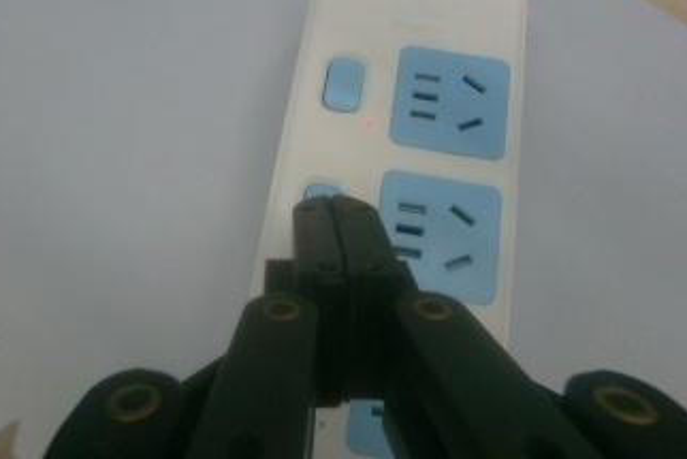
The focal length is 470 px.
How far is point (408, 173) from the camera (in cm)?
13.7
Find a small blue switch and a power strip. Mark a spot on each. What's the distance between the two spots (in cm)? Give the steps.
Small blue switch: pixel (344, 80), depth ≈ 14.7 cm
Power strip: pixel (402, 137), depth ≈ 14.1 cm
Difference in the image plane ≈ 2.5 cm
Depth difference = 14.7 - 14.1 = 0.6 cm
Distance = √(difference in the image plane² + depth difference²) = √(2.5² + 0.6²) = 2.6 cm
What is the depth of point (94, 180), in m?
0.168
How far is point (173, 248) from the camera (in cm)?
16.1
